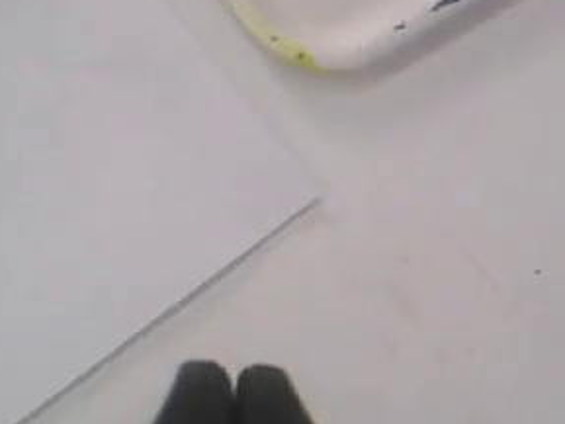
> Depth estimate for the spot at pixel 214,229, please. I need it in millimetres. No need to be exact. Just the number.
338
> what depth is the spot at pixel 227,14 at
I need it in millimetres. No need to be exact. Just the number.
364
> Tell me the distance between the camera and the spot at pixel 536,380. I need it in millimetres. No need to be exact. Just the number.
329
> Give me the range from the camera to the spot at pixel 446,55. I need it in millimetres. No need to be exact. Just the number.
359
> From the camera, how far is the spot at pixel 116,313, in millimetres? No need to be exact. Just the number.
325
